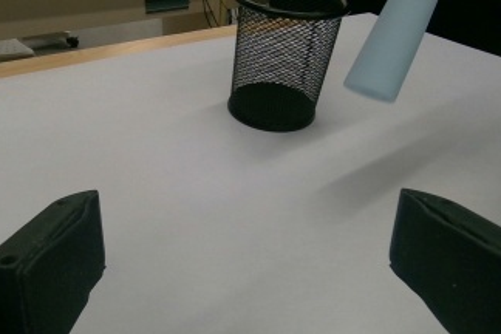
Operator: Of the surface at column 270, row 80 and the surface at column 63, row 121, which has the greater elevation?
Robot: The surface at column 270, row 80.
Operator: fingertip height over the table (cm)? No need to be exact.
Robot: About 8 cm.
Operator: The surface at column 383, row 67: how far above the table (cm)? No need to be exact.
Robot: About 8 cm.
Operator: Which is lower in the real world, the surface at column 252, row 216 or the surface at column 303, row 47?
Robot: The surface at column 252, row 216.
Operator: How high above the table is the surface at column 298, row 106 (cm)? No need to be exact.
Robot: About 2 cm.
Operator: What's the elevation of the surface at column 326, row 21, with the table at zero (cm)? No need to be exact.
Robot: About 9 cm.
